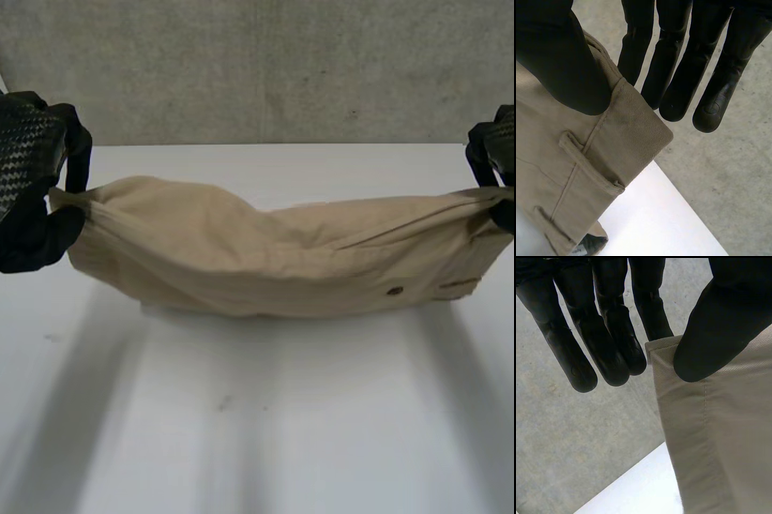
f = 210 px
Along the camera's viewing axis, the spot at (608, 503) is 677 millimeters out.
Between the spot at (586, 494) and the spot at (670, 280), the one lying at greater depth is the spot at (670, 280).
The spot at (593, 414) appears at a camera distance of 764 millimeters.
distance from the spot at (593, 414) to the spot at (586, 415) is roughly 26 millimeters
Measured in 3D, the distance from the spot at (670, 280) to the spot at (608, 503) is 876 millimeters.
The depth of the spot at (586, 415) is 757 millimeters.
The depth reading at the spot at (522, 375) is 701 millimeters.
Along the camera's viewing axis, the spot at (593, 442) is 761 millimeters out.
